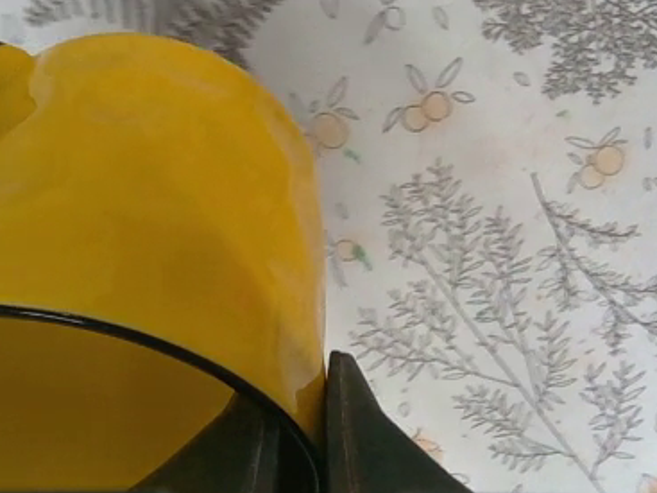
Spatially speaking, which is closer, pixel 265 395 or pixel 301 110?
pixel 265 395

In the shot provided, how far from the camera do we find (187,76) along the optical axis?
135 millimetres

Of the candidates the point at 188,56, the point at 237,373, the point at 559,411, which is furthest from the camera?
the point at 559,411

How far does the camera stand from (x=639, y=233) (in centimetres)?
24.6

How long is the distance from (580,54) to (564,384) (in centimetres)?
12.0

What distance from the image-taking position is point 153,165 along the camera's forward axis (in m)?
0.114

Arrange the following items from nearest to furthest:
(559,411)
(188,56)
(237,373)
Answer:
(237,373) → (188,56) → (559,411)

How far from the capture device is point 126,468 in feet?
0.485

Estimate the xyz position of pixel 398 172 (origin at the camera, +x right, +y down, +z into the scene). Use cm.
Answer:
(2.4, -2.5, 24.3)

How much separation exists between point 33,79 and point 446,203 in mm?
152

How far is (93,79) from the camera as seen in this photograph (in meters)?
0.126

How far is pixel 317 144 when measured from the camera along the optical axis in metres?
0.241

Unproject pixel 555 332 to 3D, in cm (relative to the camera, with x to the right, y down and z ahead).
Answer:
(8.4, 3.2, 26.0)

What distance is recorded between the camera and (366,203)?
247 mm

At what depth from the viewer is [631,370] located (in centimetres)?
26.3

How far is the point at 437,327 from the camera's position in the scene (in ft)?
0.857

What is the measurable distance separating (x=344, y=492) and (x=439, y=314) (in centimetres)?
18.8

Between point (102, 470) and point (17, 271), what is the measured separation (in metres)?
0.071

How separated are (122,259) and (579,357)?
0.209 meters

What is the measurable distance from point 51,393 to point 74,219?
2.49 inches

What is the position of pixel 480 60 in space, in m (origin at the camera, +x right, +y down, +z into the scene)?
(0.049, -0.060, 0.229)

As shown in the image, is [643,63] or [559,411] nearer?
[643,63]

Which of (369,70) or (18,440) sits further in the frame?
(369,70)
